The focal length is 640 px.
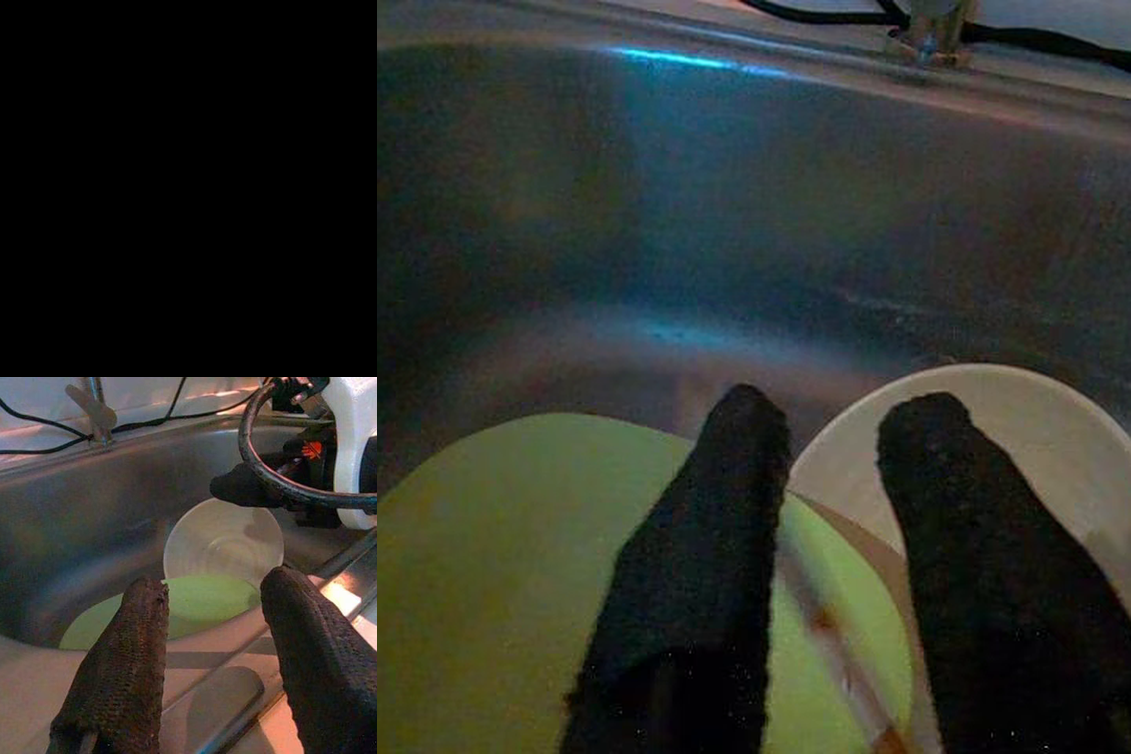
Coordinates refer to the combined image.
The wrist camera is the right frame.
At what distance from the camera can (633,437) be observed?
1.045 ft

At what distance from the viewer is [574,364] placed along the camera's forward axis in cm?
34.8

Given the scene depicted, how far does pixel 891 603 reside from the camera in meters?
0.249

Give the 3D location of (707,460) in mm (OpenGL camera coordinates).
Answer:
(-6, -11, -81)

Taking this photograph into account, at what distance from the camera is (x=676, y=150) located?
1.023ft

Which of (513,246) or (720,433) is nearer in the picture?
(720,433)

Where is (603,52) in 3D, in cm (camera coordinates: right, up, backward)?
(-6.9, 15.0, -29.3)

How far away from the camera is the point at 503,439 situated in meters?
0.308

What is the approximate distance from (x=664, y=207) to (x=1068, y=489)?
0.762 feet

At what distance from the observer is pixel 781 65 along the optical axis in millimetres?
293

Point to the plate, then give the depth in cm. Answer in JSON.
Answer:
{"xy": [484, 550], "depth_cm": 26.8}

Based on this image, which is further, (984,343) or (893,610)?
(984,343)

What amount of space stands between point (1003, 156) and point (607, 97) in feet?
0.622

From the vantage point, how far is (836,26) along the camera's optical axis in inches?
13.34

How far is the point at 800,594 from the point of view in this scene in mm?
247

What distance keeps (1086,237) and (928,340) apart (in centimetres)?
9.7

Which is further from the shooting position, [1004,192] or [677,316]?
[677,316]

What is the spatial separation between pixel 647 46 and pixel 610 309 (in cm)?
13.5
